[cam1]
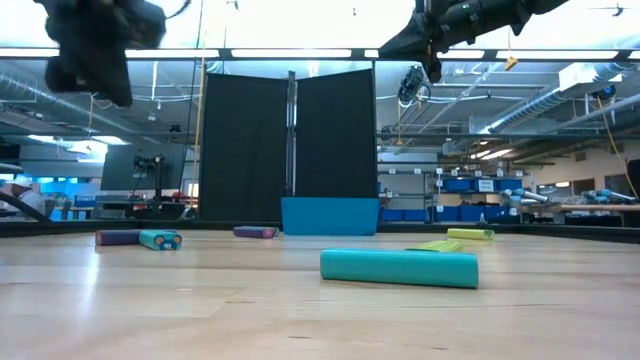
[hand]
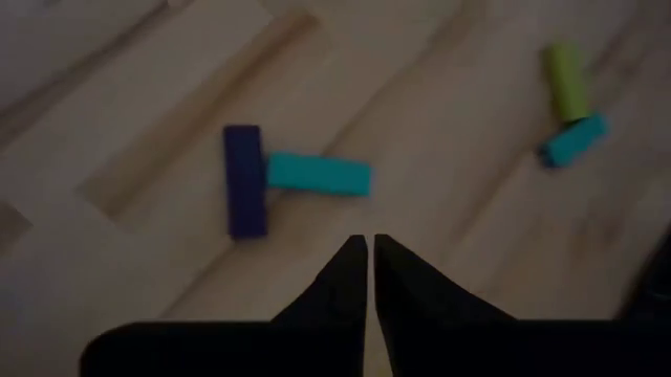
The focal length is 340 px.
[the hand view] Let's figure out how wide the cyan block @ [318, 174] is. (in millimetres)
Around 25 millimetres, I'd say.
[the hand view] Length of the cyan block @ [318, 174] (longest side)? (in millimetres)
75 millimetres end to end.
